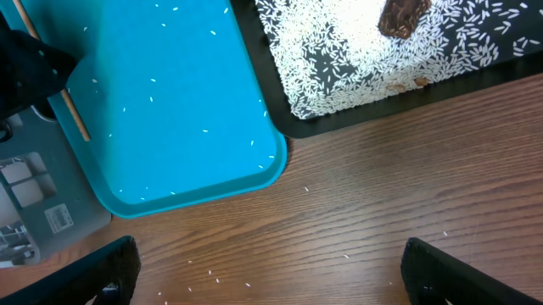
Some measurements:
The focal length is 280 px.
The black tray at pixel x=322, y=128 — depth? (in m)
Approximately 0.270 m.
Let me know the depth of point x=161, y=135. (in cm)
Approximately 34.5 cm.
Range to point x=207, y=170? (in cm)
Approximately 34.1 cm.
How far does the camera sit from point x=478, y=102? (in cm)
Approximately 23.6 cm.
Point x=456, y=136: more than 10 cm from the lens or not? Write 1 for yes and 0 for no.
1
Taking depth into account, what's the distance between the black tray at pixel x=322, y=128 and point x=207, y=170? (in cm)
Approximately 15.4 cm.
